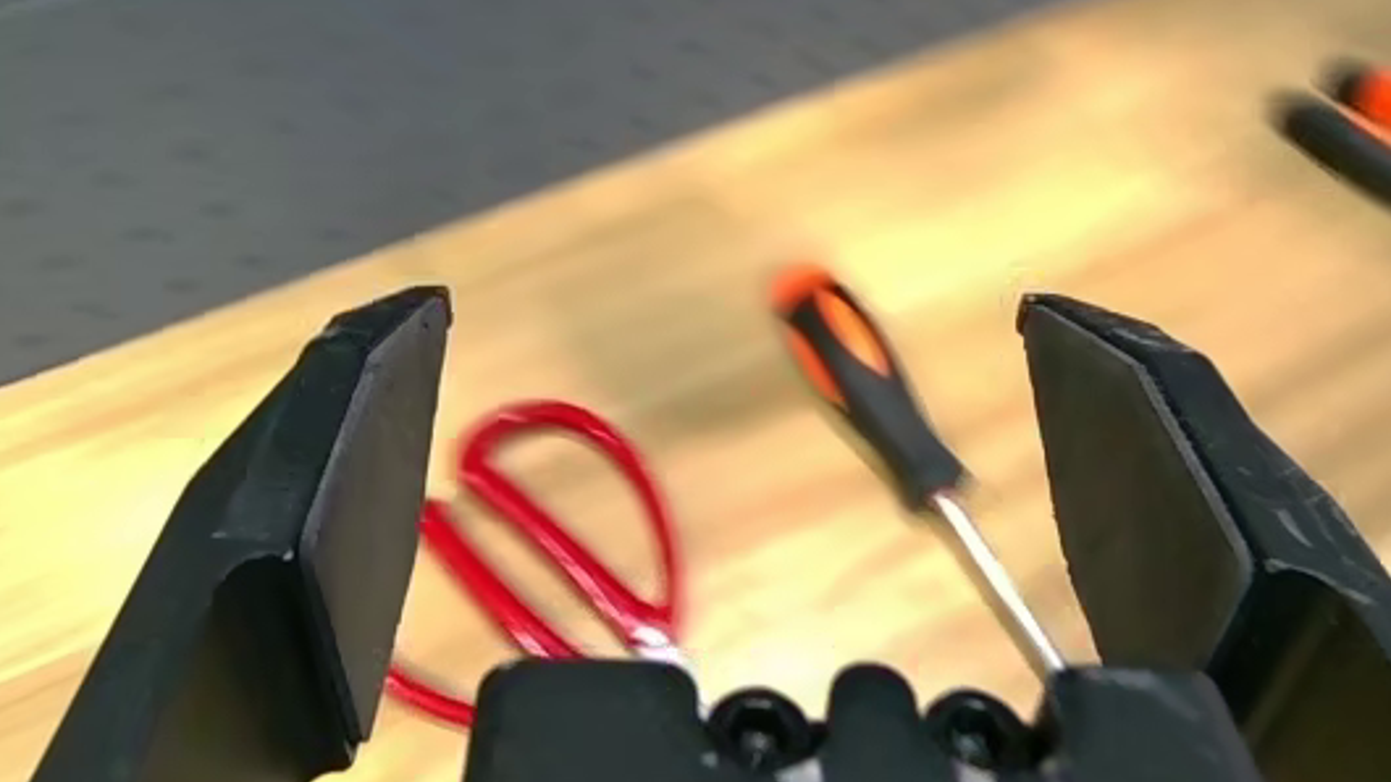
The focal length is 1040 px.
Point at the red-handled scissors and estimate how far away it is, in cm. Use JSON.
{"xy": [641, 623], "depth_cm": 27.6}
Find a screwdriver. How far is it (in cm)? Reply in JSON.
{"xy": [843, 355], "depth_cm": 30.9}
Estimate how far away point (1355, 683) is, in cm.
7.1
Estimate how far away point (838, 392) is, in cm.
30.8
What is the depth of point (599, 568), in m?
0.29
